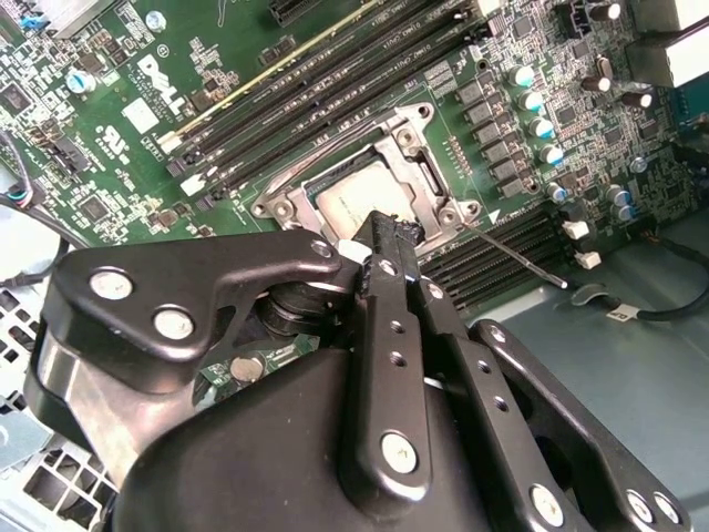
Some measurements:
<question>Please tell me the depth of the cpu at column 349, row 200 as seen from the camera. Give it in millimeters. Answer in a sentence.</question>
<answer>Along the camera's viewing axis, the cpu at column 349, row 200 is 217 mm out.</answer>
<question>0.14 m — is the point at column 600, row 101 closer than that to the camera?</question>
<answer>no</answer>
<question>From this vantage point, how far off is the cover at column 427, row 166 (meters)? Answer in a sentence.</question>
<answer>The cover at column 427, row 166 has a depth from the camera of 0.213 m.</answer>
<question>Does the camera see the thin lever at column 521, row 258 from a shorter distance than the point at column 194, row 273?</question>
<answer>no</answer>
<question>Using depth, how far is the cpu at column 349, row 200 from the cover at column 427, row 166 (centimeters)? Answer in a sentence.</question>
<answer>Between the cpu at column 349, row 200 and the cover at column 427, row 166, the distance is 4.1 cm.</answer>
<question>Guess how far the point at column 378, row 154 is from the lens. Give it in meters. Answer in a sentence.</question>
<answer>From where the picture was taken, the point at column 378, row 154 is about 0.209 m away.</answer>
